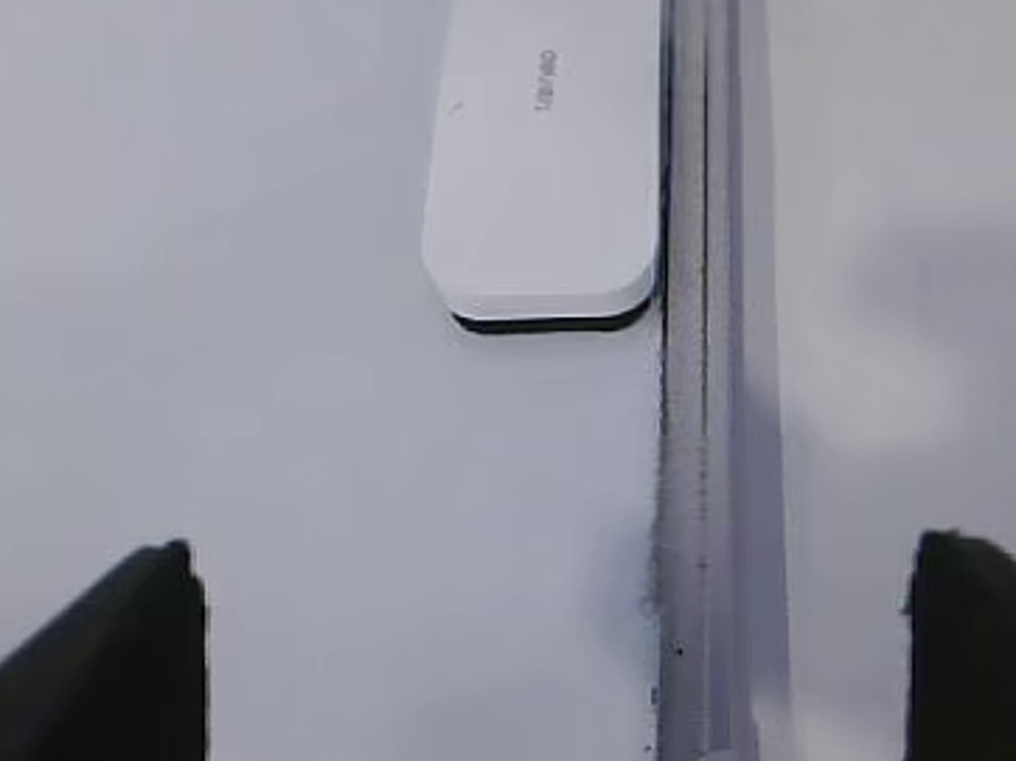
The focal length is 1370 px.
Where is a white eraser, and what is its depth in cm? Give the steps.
Position in the image: (545, 158)
Edge pixels: (437, 137), (661, 140)
Apparent span = √((661 - 437)² + (140 - 137)²) = 224 px
Real span ≈ 6.5 cm
Depth = focal length · real span / apparent span = 1370 · 6.5 / 224 = 39.8 cm
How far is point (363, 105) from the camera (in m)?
0.424
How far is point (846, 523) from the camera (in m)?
0.325
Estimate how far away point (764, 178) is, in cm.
39.3
